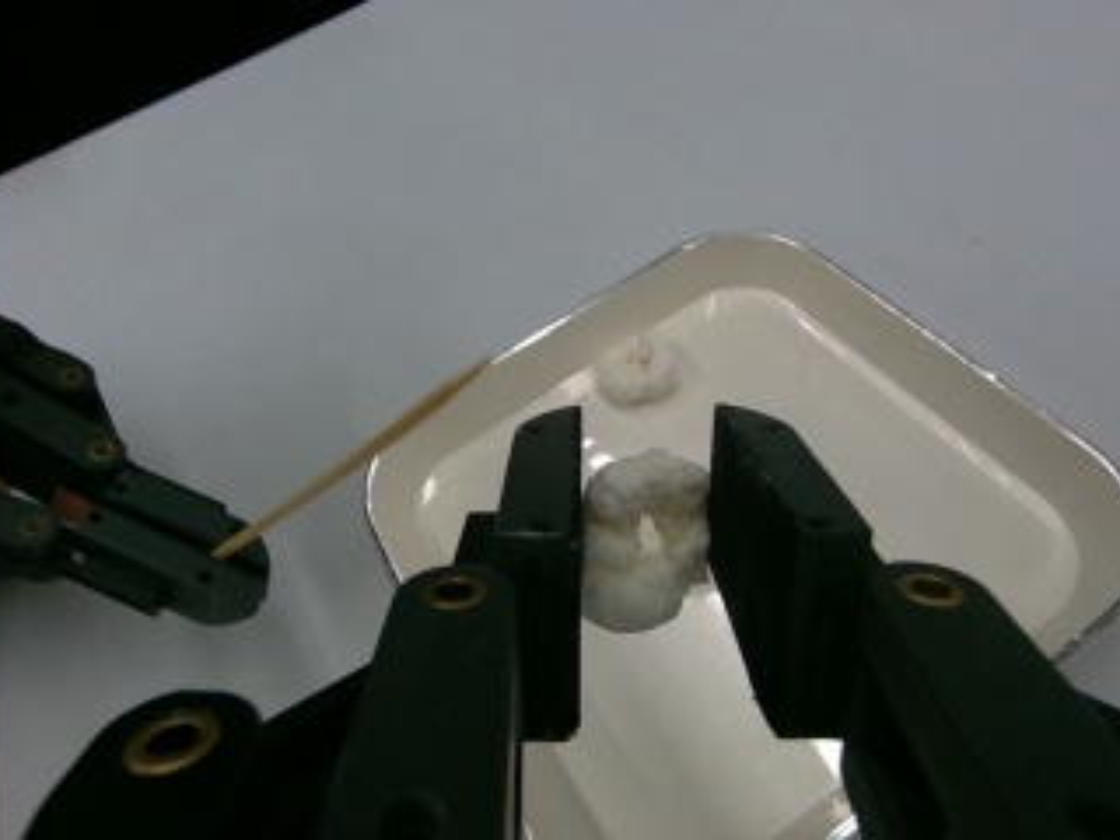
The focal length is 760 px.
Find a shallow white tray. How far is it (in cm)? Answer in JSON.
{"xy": [988, 498], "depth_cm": 18.6}
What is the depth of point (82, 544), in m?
0.16
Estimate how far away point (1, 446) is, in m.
0.18
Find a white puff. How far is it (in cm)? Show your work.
Location: (631, 369)
Edges: (600, 390), (669, 355)
Size in the image = sqrt((669 - 600)**2 + (390 - 355)**2) = 77 px
Physical size ~ 2.3 cm
Depth = focal length * physical size / size in the image = 760 * 2.3 / 77 = 22.7 cm
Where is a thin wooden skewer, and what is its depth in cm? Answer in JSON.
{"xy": [439, 397], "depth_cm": 22.1}
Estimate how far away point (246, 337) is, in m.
0.29
